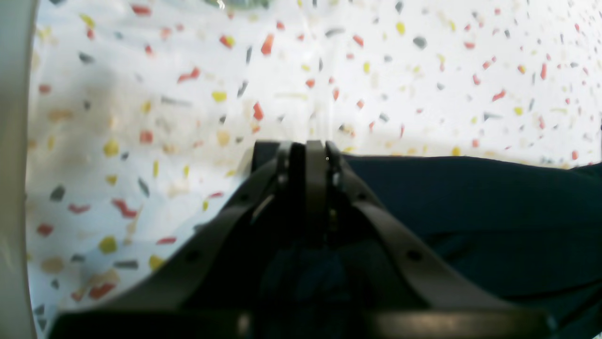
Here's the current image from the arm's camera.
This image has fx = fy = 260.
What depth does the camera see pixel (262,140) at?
21.3 cm
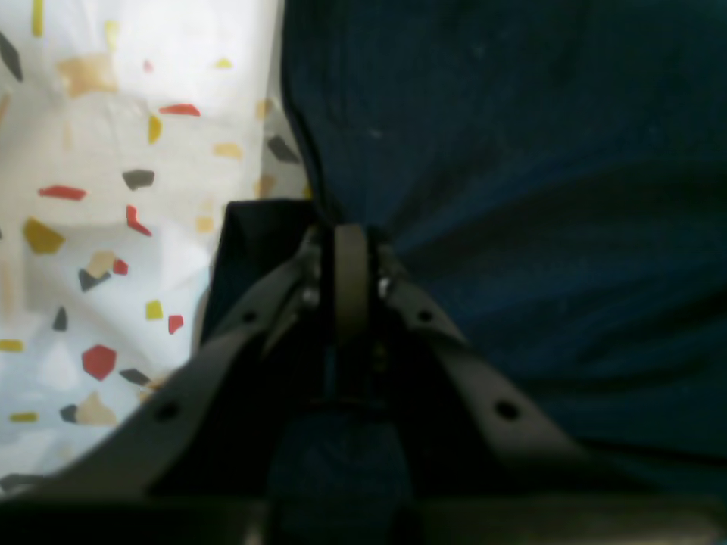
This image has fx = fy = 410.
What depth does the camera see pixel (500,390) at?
6.8 cm
